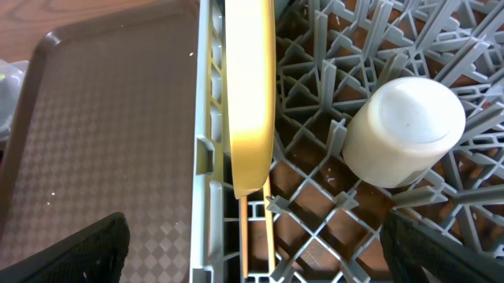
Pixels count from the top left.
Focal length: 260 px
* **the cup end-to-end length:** 9.9 centimeters
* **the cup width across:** 6.0 centimeters
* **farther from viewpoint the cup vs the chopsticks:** the chopsticks
